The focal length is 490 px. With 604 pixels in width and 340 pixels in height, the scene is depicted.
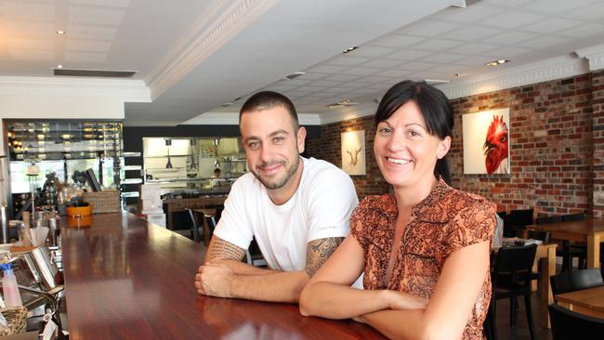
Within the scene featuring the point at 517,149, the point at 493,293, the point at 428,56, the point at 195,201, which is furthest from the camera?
the point at 195,201

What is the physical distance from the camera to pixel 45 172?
7.83m

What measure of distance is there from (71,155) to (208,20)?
177 inches

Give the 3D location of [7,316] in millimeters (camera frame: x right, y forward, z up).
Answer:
(-1132, 1897, -563)

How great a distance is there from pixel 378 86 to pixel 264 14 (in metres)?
5.23

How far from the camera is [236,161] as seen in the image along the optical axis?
1384cm

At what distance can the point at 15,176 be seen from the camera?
25.2 feet

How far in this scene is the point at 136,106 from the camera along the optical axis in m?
8.41

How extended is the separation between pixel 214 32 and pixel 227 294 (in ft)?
11.8

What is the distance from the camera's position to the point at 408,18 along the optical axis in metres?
3.90

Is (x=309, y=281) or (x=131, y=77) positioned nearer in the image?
(x=309, y=281)

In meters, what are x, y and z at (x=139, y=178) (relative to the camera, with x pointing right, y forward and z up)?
(-3.97, 12.06, -0.22)

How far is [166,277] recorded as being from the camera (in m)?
1.89

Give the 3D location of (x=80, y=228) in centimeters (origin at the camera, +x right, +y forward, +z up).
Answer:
(-182, 405, -48)

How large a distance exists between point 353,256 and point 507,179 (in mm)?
7158

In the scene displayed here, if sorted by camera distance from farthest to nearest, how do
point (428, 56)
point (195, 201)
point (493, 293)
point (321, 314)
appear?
1. point (195, 201)
2. point (428, 56)
3. point (493, 293)
4. point (321, 314)

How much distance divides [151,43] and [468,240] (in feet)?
16.6

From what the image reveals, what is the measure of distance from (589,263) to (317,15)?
371 centimetres

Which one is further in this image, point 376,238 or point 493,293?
point 493,293

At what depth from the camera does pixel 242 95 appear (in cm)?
759

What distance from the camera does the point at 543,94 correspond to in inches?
290

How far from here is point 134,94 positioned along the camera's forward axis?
7883mm

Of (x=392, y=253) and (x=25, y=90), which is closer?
(x=392, y=253)
